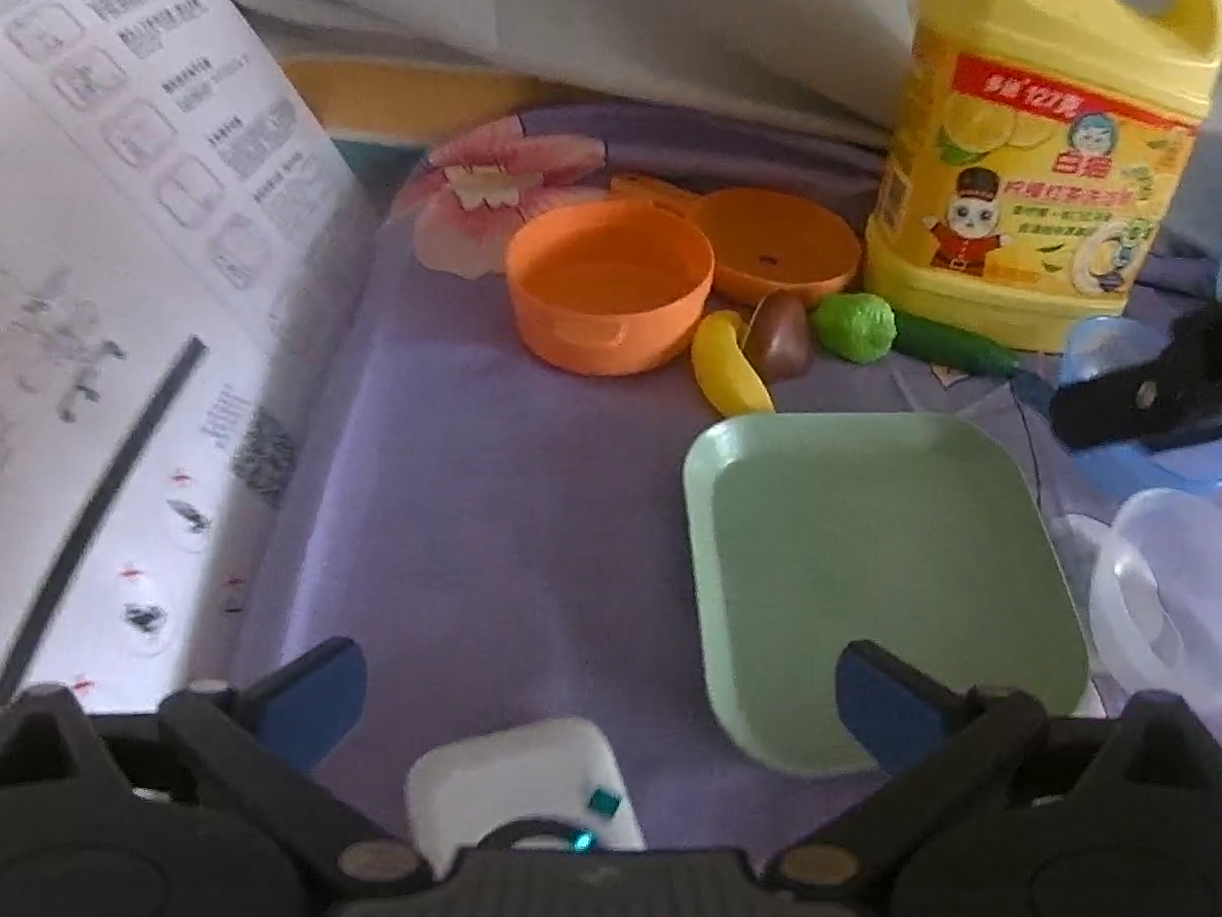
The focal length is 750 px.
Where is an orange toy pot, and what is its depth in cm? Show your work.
Location: (610, 286)
Endpoints: (510, 306), (715, 265)
Span in the image = √((715 - 510)² + (306 - 265)²) = 209 px
Physical span ≈ 9.2 cm
Distance from the camera = focal length · physical span / span in the image = 750 · 9.2 / 209 = 33.0 cm
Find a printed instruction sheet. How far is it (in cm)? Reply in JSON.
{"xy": [6, 269], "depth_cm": 21.4}
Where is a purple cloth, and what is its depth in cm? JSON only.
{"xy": [487, 544], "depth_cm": 26.4}
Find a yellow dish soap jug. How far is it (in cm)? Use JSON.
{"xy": [1054, 150], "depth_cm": 25.4}
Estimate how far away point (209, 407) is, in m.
0.292
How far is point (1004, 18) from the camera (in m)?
0.218
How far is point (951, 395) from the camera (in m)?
0.318
